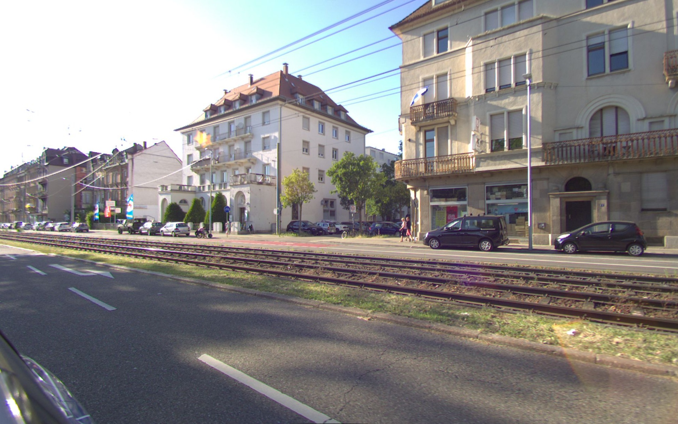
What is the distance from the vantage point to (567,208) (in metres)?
20.6

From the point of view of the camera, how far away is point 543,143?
19.9 m

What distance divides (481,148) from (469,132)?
1648 mm

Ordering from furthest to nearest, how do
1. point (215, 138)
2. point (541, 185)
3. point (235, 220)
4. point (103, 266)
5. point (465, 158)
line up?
point (215, 138)
point (235, 220)
point (465, 158)
point (541, 185)
point (103, 266)

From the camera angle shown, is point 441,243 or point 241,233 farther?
point 241,233

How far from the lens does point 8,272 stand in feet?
34.1

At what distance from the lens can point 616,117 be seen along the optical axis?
1877cm

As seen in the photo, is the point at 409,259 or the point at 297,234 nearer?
the point at 409,259

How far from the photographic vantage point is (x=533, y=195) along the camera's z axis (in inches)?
819

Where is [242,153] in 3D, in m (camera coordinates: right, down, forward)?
(-12.31, -7.60, 47.72)

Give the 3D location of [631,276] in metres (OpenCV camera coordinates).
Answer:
(7.12, 1.52, 8.41)

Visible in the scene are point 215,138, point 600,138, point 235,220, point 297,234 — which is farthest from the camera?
point 215,138

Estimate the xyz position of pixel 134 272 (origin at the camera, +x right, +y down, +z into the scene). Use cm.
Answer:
(-554, 166, 979)

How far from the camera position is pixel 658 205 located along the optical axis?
17.5 metres

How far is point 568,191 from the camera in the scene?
63.8 ft

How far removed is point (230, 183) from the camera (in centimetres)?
4921

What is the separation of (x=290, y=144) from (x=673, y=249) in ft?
122

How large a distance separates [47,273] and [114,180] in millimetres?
74912

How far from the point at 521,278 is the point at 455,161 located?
15965mm

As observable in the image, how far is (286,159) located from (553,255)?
112ft

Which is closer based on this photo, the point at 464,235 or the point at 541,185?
the point at 464,235

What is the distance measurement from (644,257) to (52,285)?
66.0 feet

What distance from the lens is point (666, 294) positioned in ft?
22.2
